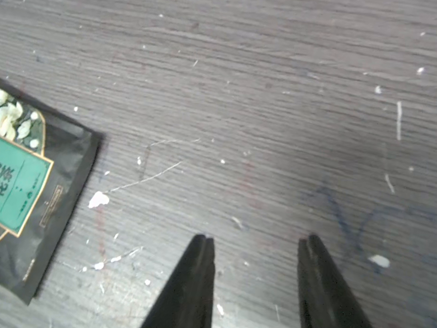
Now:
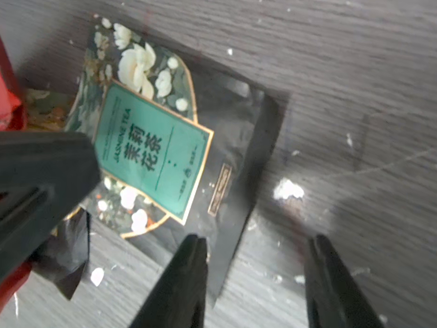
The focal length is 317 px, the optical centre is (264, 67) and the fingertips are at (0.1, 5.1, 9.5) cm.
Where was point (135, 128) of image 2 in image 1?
out of view
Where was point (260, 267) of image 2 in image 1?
[71, 263]
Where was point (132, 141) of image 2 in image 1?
out of view
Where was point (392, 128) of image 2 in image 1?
[162, 151]
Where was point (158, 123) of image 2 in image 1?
[14, 158]
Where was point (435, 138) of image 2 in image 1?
[182, 155]
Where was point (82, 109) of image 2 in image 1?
out of view
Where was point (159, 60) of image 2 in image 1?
[24, 113]
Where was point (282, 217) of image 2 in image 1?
[92, 220]
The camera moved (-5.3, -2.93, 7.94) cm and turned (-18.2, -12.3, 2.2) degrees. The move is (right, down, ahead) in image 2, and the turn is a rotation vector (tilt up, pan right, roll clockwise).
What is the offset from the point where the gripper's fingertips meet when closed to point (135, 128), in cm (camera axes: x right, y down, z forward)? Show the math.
Match in image 1: out of view, so can't triangulate
Estimated depth ≈ 12.4 cm
Right of the camera ≈ -5.0 cm
Down from the camera ≈ 2.2 cm
Offset = (right, down, depth) - fingertips = (-5.0, 2.2, 12.4) - (0.1, 5.1, 9.5) = (-5.1, -2.9, 2.9) cm
If I closed now, would that point be between the fingertips? no
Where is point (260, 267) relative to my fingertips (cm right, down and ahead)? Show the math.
Match in image 1: (71, 263)
Lens distortion: small
Without the rotation = (71, 263) rotated by (18.2, 12.3, -2.2) degrees = (176, 137)
Disparity in y = 137 - 267 = -130 px
Pixels from centre = 137 - 67 = 70 px
Depth = (focal length · move down - pixels from centre · move ahead) / disparity = (317 · (-2.93) - 70 · 7.94) / (-130) = (-928.81 - 555.8) / (-130) = -1484.61 / (-130) = 11.4 cm
Right of the camera ≈ -0.1 cm
Down from the camera ≈ 6.7 cm
Offset = (right, down, depth) - fingertips = (-0.1, 6.7, 11.4) - (0.1, 5.1, 9.5) = (-0.2, 1.6, 1.9) cm
If I closed now, would that point be between the fingertips? no
